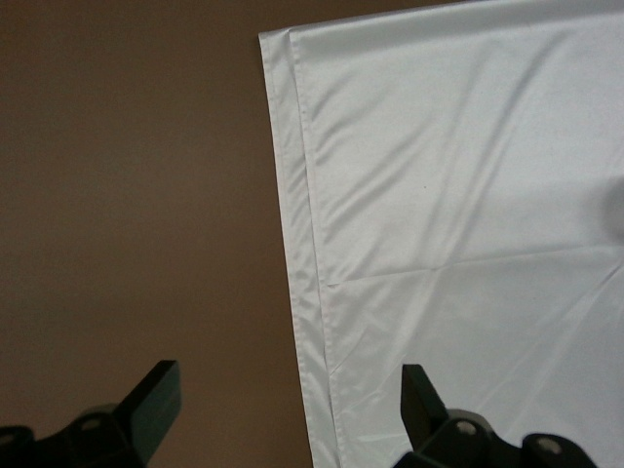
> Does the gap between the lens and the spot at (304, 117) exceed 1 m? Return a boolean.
False
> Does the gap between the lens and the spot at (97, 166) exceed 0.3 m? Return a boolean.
True
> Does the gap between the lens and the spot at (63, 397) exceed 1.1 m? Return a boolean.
False
